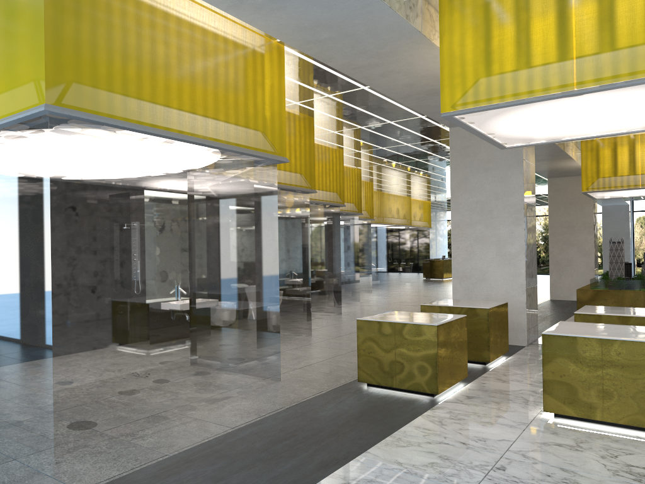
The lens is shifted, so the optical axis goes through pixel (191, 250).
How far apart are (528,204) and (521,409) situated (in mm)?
7186

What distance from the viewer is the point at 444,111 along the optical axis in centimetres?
744

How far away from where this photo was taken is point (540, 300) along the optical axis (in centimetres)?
2351

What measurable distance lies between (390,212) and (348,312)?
16744mm

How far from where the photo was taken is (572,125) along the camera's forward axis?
8.22 meters

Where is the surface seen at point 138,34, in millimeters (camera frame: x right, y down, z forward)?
(-680, -2779, 6924)

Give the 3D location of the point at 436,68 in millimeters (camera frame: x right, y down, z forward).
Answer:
(4174, -3088, 9136)

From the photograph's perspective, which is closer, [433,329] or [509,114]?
[509,114]

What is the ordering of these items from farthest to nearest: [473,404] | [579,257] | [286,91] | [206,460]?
[579,257] > [286,91] > [473,404] > [206,460]

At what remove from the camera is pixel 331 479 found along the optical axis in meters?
5.38

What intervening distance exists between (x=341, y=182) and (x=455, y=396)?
11.7 m

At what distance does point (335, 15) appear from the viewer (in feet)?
23.1

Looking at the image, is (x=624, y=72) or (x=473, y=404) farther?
(x=473, y=404)

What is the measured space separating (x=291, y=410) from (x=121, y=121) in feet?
15.2

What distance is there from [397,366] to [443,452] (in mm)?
2522

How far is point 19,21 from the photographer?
245 inches

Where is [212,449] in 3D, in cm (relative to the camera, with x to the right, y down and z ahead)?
(23, 231, 625)

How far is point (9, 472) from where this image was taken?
18.5 ft

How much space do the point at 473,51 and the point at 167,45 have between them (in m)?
4.09

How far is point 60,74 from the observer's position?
19.8 feet

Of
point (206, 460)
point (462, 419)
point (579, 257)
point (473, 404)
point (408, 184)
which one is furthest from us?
point (408, 184)

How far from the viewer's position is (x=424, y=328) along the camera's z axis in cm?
822

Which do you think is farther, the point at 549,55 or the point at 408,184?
the point at 408,184
